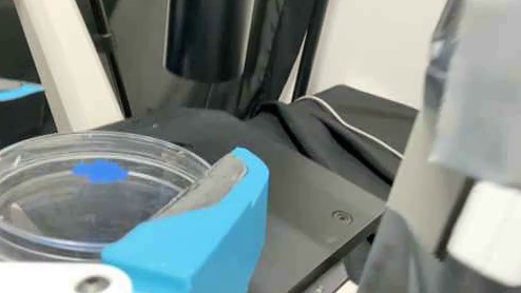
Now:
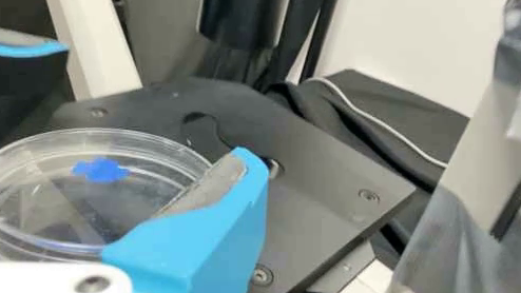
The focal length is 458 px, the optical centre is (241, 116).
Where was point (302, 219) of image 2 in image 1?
[274, 244]
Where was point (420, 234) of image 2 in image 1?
[375, 255]
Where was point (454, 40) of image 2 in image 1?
hidden
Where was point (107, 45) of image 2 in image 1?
[86, 81]
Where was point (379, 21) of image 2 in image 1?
[366, 37]
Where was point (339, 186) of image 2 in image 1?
[312, 208]
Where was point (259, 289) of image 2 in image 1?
out of view
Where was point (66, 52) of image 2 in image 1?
[42, 93]
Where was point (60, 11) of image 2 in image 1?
[40, 50]
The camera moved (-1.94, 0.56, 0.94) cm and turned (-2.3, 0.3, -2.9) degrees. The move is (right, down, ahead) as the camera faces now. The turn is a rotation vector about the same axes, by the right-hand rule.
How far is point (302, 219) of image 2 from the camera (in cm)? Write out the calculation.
In image 1: (274, 244)
Lens distortion: small
Corrected for the turn = (274, 244) rotated by (2.3, -0.3, 2.9) degrees = (265, 226)
Parallax in x = 265 − 302 = -37 px
Pixels from centre = 265 − 241 = 24 px
Depth = (focal length × move right − pixels from centre × move ahead) ÷ parallax = (458 × (-1.94) − 24 × 0.94) ÷ (-37) = (-888.52 − 22.56) ÷ (-37) = -911.08 ÷ (-37) = 24.6 cm
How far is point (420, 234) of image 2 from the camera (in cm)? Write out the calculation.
In image 1: (375, 255)
Lens distortion: small
Corrected for the turn = (375, 255) rotated by (2.3, -0.3, 2.9) degrees = (364, 241)
Parallax in x = 364 − 420 = -56 px
Pixels from centre = 364 − 241 = 123 px
Depth = (focal length × move right − pixels from centre × move ahead) ÷ parallax = (458 × (-1.94) − 123 × 0.94) ÷ (-56) = (-888.52 − 115.62) ÷ (-56) = -1004.14 ÷ (-56) = 17.9 cm
